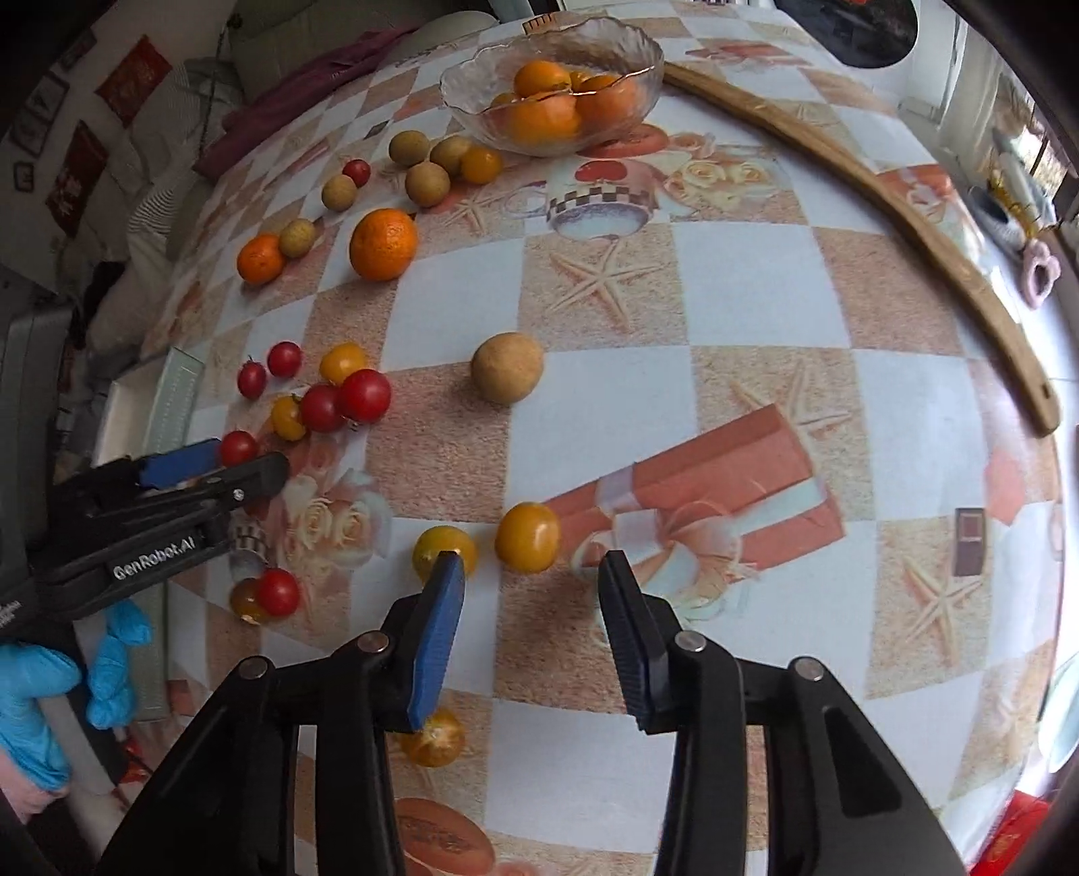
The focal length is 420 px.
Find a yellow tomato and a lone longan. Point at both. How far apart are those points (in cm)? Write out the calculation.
Yellow tomato: pixel (528, 537), depth ≈ 12.4 cm
Lone longan: pixel (506, 367), depth ≈ 13.3 cm
Difference in the image plane ≈ 5.4 cm
Depth difference = 13.3 - 12.4 = 0.9 cm
Distance = √(difference in the image plane² + depth difference²) = √(5.4² + 0.9²) = 5.5 cm
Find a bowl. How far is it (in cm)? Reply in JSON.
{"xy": [466, 108], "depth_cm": 14.8}
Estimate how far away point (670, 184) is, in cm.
15.4
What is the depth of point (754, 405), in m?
0.124
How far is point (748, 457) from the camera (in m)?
0.121
